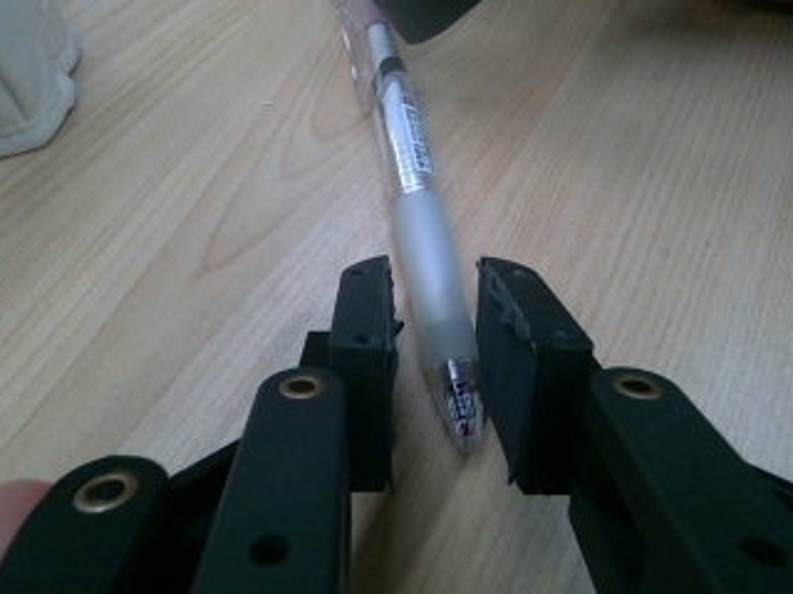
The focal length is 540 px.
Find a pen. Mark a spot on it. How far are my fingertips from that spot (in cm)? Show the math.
Where the fingertips would meet: at (429, 306), depth ≈ 11.2 cm
Pen: at (444, 335), depth ≈ 9.7 cm
Ahead = object depth - fingertip depth = 9.7 - 11.2 = -1.5 cm
Right of the fingertips ≈ 0.1 cm
Down from the fingertips ≈ 0.5 cm
Straight-line distance = sqrt(ahead^2 + right^2 + down^2) = sqrt((-1.5)^2 + 0.1^2 + 0.5^2) = 1.6 cm
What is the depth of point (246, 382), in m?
0.109
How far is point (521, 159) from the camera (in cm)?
13.6
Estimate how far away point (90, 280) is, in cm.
12.0
